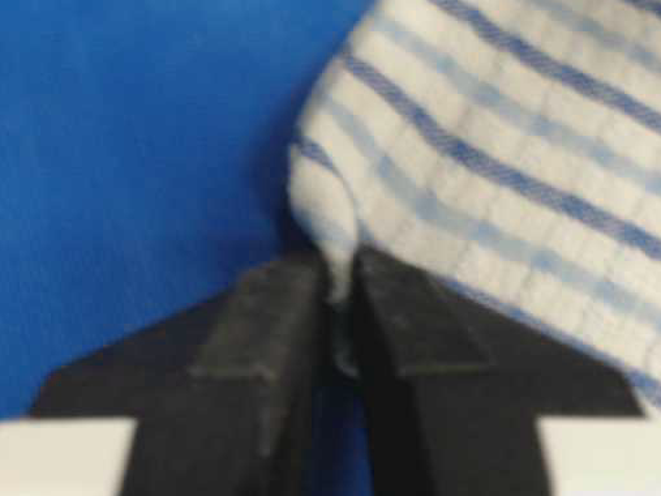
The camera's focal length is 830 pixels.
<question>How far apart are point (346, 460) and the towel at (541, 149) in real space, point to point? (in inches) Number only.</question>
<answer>2.9</answer>
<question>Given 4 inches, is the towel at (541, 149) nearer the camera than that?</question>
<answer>No</answer>
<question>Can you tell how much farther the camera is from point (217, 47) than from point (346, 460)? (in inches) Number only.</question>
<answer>1.0</answer>
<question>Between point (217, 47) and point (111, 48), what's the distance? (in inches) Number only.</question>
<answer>0.9</answer>
